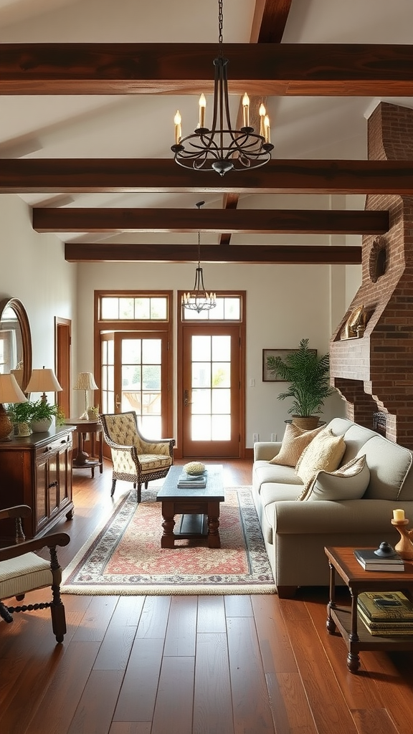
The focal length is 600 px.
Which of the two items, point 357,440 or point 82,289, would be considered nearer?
point 357,440

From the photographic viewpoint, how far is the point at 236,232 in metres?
6.21

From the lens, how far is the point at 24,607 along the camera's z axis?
3221 millimetres

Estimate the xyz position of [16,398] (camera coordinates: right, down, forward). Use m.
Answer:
(-1.48, 0.25, 4.64)

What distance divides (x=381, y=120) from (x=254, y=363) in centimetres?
403

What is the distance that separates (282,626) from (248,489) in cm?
352

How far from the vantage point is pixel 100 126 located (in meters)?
4.96

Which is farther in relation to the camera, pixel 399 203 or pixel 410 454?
pixel 399 203

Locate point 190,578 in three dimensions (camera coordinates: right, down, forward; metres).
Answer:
(-0.11, 1.47, 4.14)

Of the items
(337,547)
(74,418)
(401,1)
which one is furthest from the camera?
(74,418)

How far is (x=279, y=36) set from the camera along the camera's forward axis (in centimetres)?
362

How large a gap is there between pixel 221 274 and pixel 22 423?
4903 millimetres

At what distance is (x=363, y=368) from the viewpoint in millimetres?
5922

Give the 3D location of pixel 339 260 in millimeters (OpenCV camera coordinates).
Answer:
(1739, -1393, 7793)

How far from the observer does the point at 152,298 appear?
30.2 feet

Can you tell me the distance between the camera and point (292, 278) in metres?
9.12

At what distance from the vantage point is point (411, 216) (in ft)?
18.9

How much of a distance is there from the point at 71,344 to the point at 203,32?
5.27 metres

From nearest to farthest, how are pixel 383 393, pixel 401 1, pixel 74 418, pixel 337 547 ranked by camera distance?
pixel 337 547, pixel 401 1, pixel 383 393, pixel 74 418

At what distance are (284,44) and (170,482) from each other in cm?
363

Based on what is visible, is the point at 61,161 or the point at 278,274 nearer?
the point at 61,161

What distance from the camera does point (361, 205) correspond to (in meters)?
8.35

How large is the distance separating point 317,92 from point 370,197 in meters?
3.85
